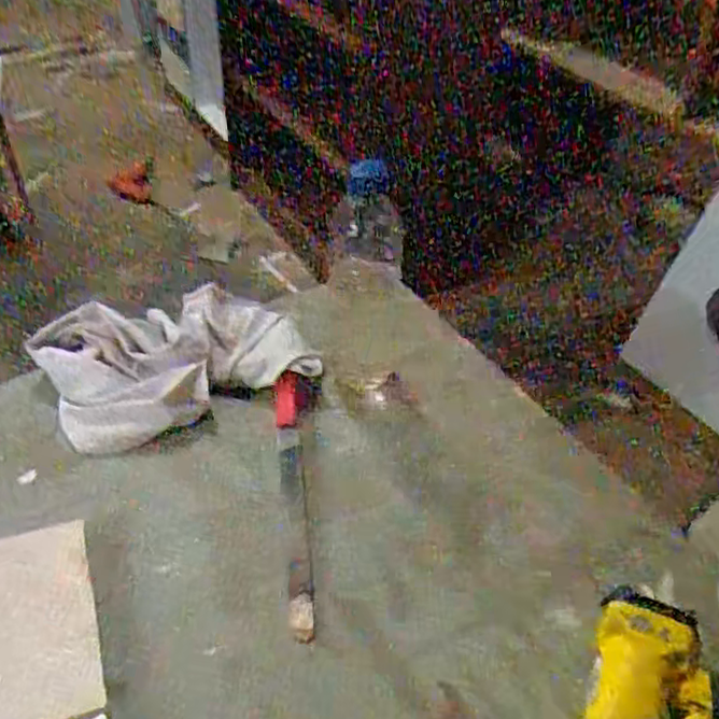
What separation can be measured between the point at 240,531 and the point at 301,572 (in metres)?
0.062

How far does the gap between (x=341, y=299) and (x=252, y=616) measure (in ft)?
1.065

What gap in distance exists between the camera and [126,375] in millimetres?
701

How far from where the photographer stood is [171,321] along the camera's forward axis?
0.743 metres

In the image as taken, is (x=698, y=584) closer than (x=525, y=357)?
Yes

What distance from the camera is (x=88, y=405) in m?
0.685

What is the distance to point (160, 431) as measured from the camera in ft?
2.204

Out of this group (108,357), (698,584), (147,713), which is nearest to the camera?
(147,713)

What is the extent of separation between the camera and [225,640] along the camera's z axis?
1.736ft

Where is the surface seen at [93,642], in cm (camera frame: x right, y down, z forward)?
(-18.6, 19.8, 52.1)

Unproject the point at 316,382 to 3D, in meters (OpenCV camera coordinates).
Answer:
(-0.041, 0.022, 0.714)

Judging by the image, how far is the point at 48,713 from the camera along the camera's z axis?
48.0cm

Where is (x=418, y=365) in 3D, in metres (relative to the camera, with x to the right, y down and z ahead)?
(0.061, 0.006, 0.776)

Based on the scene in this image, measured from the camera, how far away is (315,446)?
66.7cm

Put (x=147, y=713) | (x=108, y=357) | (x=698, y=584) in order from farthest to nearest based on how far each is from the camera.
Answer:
(x=108, y=357)
(x=698, y=584)
(x=147, y=713)

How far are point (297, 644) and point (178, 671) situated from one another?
0.084 m

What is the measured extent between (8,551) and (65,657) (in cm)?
10.9

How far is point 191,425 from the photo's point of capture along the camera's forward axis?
675mm

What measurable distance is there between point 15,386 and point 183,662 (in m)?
0.344

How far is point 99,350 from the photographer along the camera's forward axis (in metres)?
0.715

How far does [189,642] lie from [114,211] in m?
0.432

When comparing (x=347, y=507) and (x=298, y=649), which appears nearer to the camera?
(x=298, y=649)
